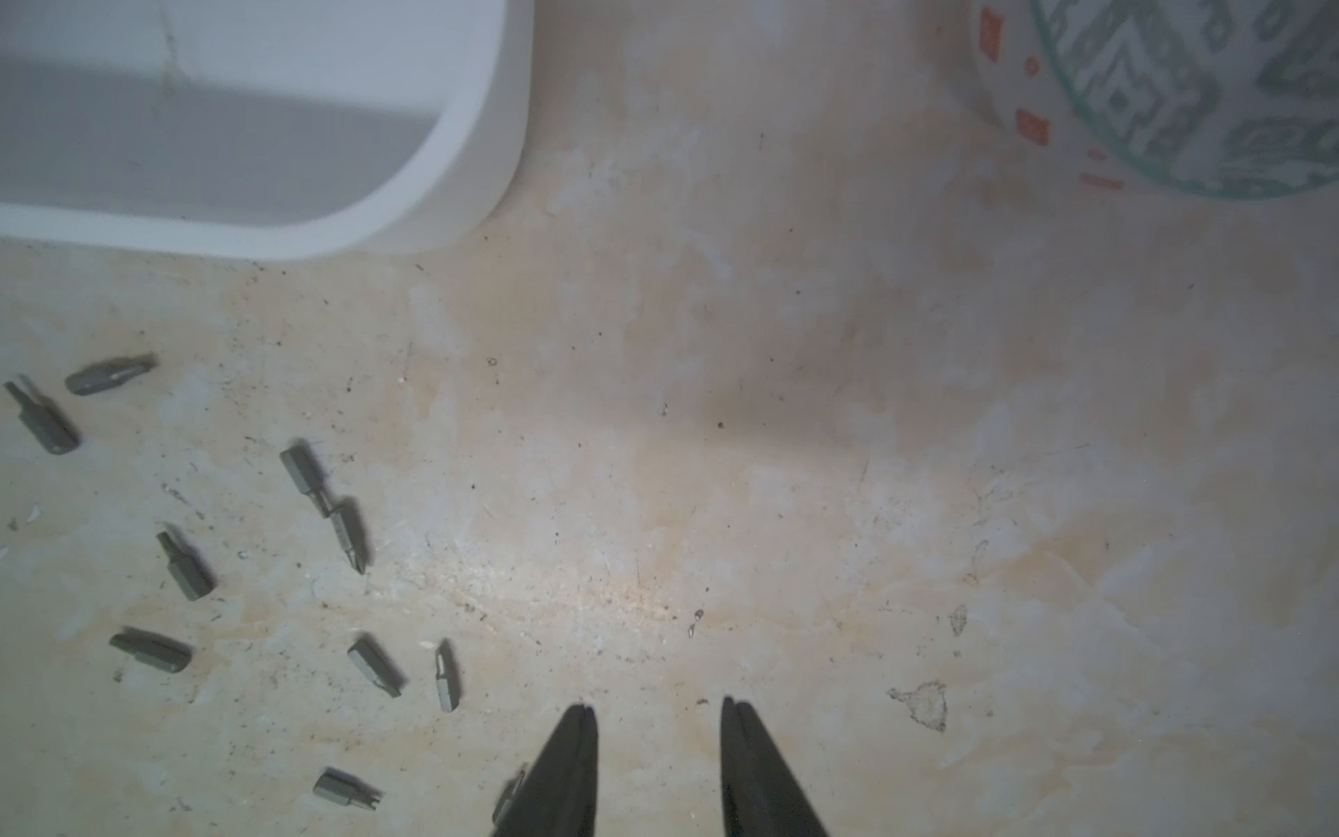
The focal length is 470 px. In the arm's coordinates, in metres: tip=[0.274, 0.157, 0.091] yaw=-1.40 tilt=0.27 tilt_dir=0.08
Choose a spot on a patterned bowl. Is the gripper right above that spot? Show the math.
Patterned bowl: pixel (1178, 94)
Going straight down, the gripper lands at: (659, 539)
Offset right in the picture ~ 0.148 m
Offset up in the picture ~ 0.132 m
Picture right, in the arm's axes = (cos(yaw), sin(yaw)) = (cos(-1.40), sin(-1.40)) = (0.170, -0.985)
Picture up, in the arm's axes = (-sin(yaw), cos(yaw)) = (0.985, 0.170)
Move = offset right * picture right + offset up * picture up = 0.148 * (0.170, -0.985) + 0.132 * (0.985, 0.170) = (0.155, -0.123) m
New position = tip + move = (0.274, 0.157) + (0.155, -0.123) = (0.429, 0.034) m
Distance to move = sqrt(0.155**2 + (-0.123)**2) = 0.198 m
Lined up (within 0.02 m)? 0.198 >= 0.02, so no
